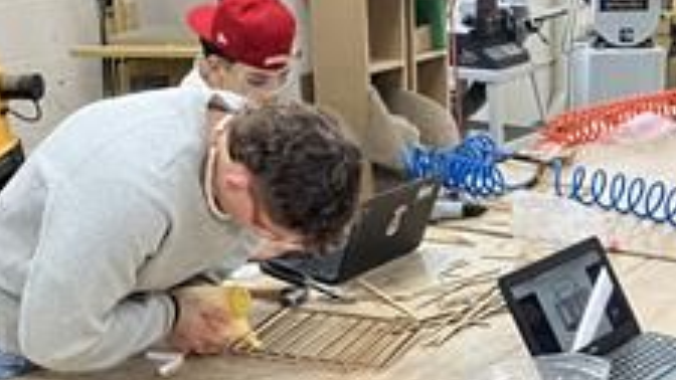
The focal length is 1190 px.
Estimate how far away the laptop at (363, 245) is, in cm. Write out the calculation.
Edge pixels: (285, 281), (435, 185)
Physical span ≈ 34.4 cm
Span in the image = √((435 - 285)² + (281 - 185)²) = 178 px
Depth = focal length × physical span / span in the image = 1190 × 34.4 / 178 = 230.0 cm
